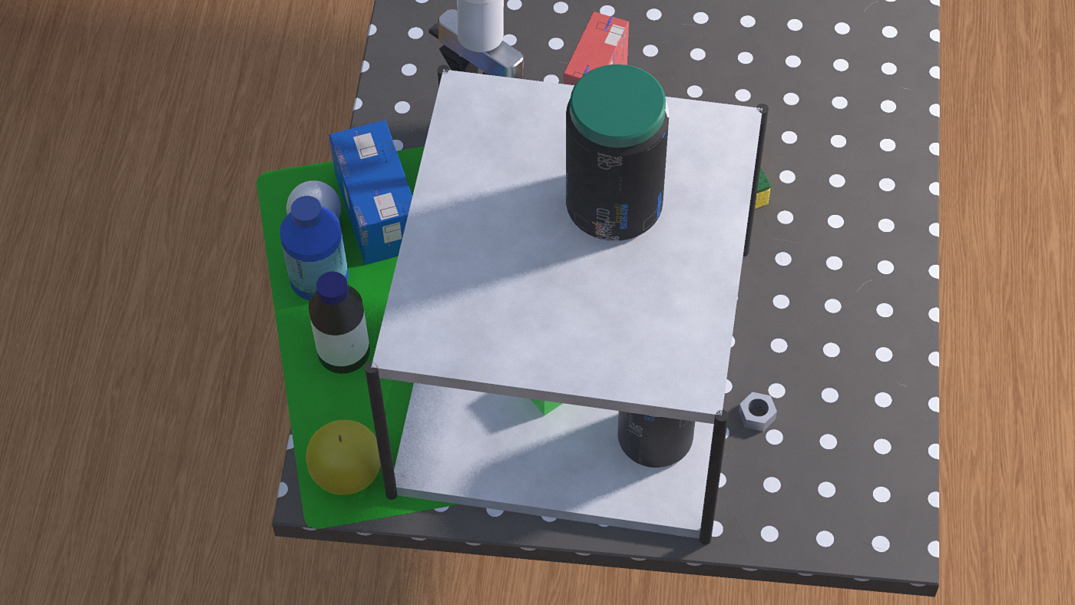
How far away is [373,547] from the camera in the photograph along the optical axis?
2760mm

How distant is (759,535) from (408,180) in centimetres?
54.8

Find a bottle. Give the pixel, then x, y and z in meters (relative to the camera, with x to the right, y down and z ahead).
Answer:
[339, 324], at (-0.193, 0.021, 1.961)

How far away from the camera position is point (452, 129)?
1.895m

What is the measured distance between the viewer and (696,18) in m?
2.281

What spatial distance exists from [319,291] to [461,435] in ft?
0.652

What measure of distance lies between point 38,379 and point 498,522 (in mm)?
1183

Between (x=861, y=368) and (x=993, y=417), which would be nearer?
(x=861, y=368)

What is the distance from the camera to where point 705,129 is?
6.205ft

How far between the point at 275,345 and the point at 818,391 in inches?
44.45

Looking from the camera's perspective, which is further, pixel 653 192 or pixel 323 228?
pixel 323 228

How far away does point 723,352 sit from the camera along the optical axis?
1.761 meters

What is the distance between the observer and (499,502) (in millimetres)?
1939

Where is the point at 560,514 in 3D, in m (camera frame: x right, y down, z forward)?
(0.022, 0.203, 1.938)

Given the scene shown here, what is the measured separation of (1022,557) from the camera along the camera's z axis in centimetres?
274.0

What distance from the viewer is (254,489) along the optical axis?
110.59 inches

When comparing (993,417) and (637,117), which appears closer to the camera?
(637,117)

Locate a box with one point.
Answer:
(372, 188)

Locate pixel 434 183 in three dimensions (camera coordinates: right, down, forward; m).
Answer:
(-0.094, -0.109, 1.861)
